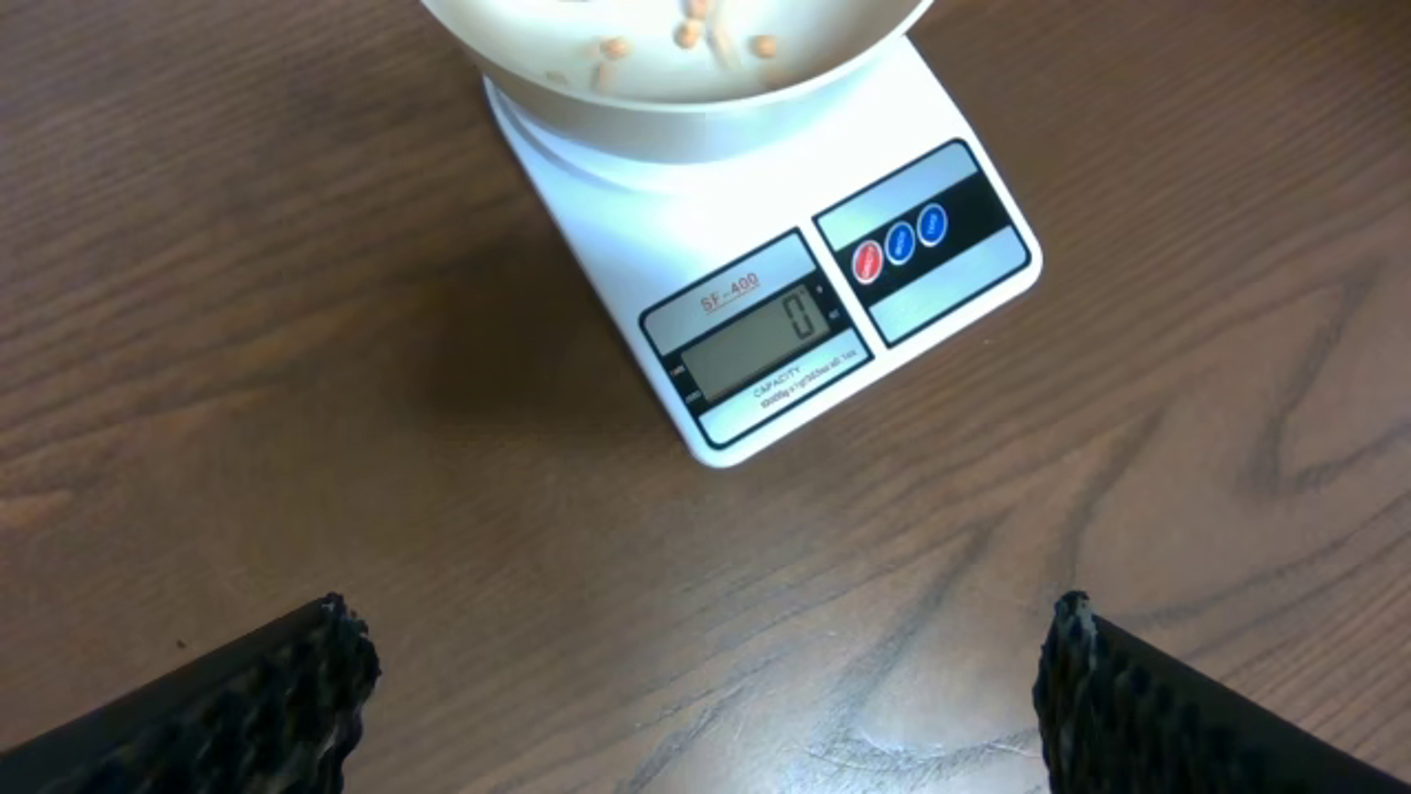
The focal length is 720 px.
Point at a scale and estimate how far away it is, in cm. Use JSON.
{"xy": [821, 307], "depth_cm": 25.6}
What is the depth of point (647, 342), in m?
0.249
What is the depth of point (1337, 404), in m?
0.275
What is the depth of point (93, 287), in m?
0.264
